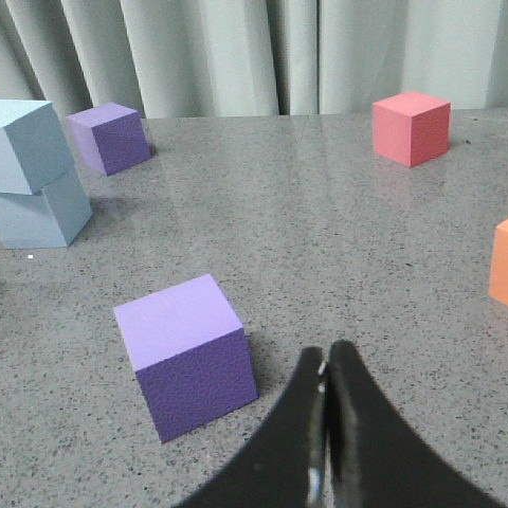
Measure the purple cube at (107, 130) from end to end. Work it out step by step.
Actual size ~ 8.1 cm
Opposite edges: (99, 105), (120, 170)
Size in the image = sqrt((120 - 99)**2 + (170 - 105)**2) = 68 px
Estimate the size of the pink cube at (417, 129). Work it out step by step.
Actual size ~ 8.2 cm
Opposite edges: (374, 129), (448, 129)
Size in the image = 448 - 374 = 74 px
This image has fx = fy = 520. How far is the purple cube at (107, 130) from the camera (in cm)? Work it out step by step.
Distance from the camera = focal length * actual size / size in the image = 520 * 8.1 / 68 = 61.9 cm
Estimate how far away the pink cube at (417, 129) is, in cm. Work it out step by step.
Distance from the camera = focal length * actual size / size in the image = 520 * 8.2 / 74 = 57.6 cm
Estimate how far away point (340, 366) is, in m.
0.101
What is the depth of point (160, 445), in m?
0.303
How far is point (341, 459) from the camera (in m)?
0.089
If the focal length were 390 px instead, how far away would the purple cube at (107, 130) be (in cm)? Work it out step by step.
Distance from the camera = focal length * actual size / size in the image = 390 * 8.1 / 68 = 46.5 cm
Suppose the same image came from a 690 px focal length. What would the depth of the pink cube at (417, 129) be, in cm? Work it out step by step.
Distance from the camera = focal length * actual size / size in the image = 690 * 8.2 / 74 = 76.5 cm
